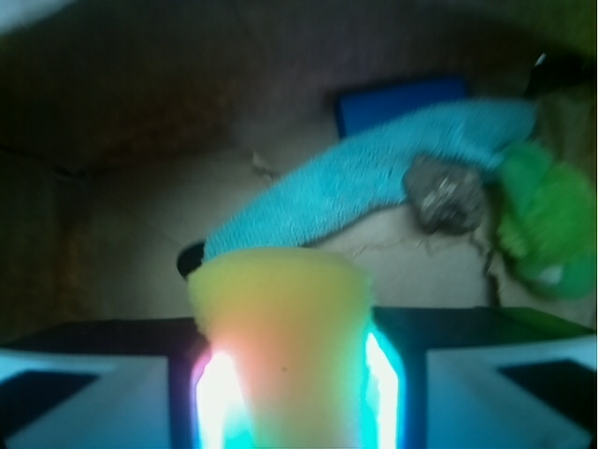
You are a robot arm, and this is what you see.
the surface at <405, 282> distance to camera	15.4 centimetres
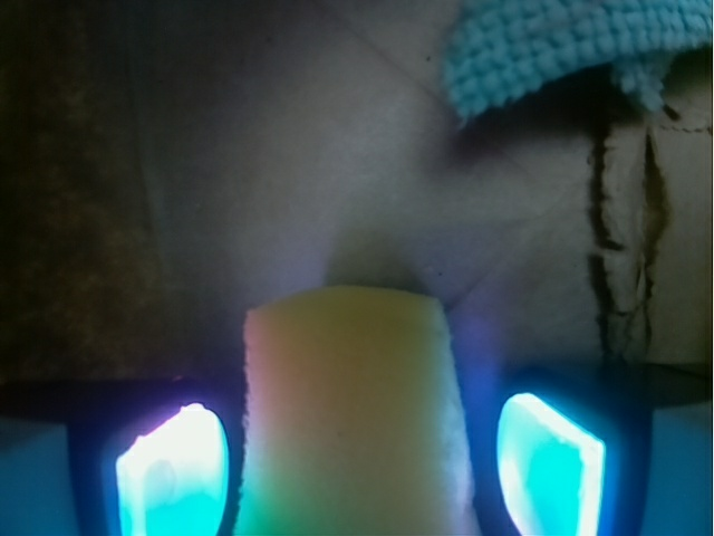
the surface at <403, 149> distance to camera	7.9 centimetres
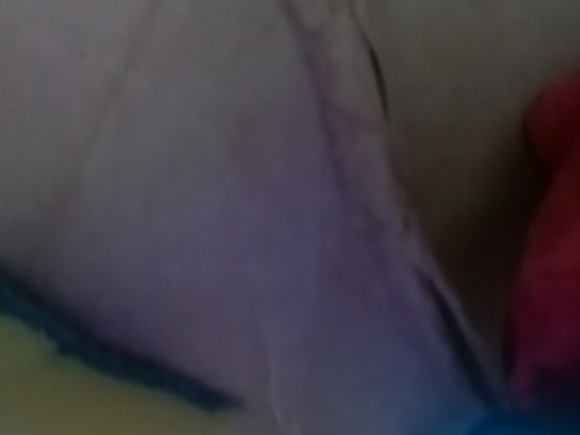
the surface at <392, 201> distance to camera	8.8 centimetres
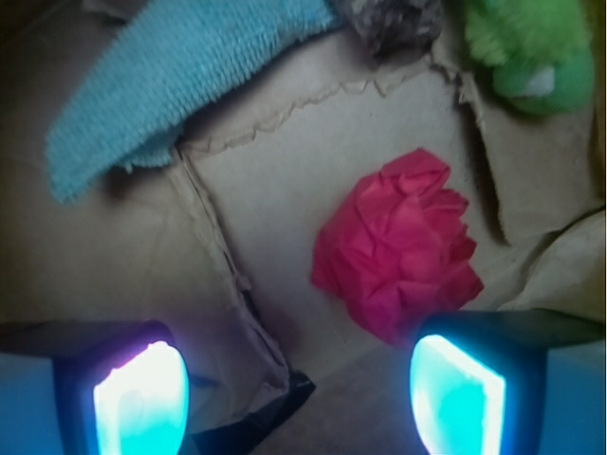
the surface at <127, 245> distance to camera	10.6 centimetres
